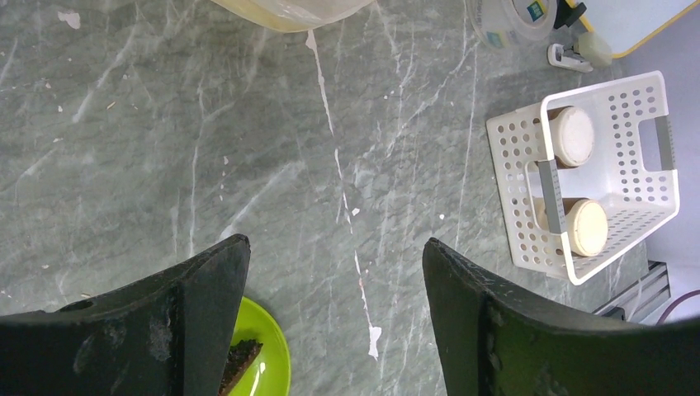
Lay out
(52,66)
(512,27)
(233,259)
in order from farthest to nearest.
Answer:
(512,27), (52,66), (233,259)

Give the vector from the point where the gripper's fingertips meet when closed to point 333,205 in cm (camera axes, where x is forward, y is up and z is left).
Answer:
(18.7, 1.2, 0.9)

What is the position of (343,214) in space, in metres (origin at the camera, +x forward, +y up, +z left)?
(0.341, -0.013, 0.005)

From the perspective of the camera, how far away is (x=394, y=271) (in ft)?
1.216

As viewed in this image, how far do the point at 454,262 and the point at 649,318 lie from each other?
0.773m

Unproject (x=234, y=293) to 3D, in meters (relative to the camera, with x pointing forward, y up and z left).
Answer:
(0.129, -0.034, 0.042)

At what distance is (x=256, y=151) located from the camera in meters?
0.301

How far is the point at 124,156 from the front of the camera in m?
0.254

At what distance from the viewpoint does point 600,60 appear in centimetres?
49.4

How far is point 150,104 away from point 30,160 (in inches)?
3.23

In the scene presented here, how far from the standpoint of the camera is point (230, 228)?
290 millimetres

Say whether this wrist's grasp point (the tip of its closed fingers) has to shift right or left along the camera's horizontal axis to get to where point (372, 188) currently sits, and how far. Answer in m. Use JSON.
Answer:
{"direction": "right", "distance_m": 0.030}

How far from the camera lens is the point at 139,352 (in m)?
0.072

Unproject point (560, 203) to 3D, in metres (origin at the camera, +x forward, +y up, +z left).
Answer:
(0.372, -0.003, -0.222)

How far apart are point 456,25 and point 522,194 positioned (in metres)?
0.214

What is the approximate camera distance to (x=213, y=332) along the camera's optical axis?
0.364 ft

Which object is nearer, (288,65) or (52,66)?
(52,66)

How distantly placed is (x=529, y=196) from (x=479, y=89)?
143 millimetres

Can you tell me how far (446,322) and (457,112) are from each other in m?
0.349

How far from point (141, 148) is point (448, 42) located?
0.339 m

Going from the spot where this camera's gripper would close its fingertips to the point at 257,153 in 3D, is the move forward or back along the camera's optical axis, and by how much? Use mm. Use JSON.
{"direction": "forward", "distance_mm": 152}

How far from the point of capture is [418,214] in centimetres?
38.7

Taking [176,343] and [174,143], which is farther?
[174,143]

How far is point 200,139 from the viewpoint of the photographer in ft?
0.917

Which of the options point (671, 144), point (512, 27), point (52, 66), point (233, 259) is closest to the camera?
point (233, 259)

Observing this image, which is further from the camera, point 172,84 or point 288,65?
point 288,65

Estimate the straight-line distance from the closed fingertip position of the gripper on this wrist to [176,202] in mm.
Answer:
175
